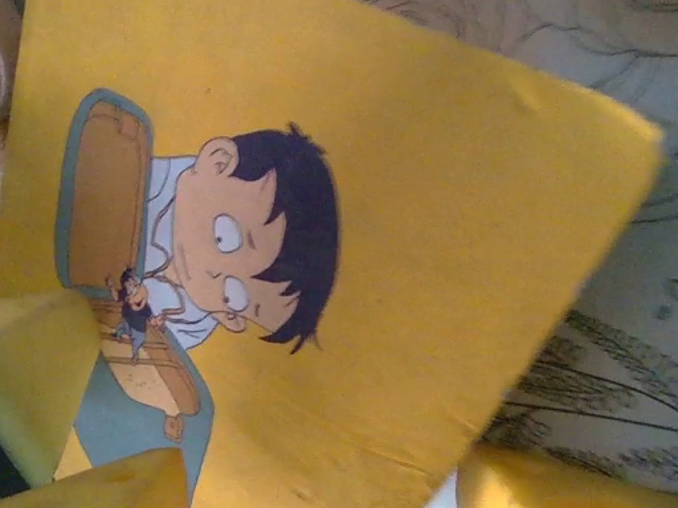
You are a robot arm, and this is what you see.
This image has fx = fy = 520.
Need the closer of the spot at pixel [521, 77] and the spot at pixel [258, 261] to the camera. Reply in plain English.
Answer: Comparing how far the spot at pixel [521, 77] and the spot at pixel [258, 261] are from the camera, the nearer is the spot at pixel [521, 77].
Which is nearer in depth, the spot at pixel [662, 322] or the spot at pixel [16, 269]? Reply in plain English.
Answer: Measured from the camera, the closer of the spot at pixel [662, 322] and the spot at pixel [16, 269] is the spot at pixel [662, 322].
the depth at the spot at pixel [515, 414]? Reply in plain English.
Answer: Along the camera's viewing axis, the spot at pixel [515, 414] is 0.090 m out.
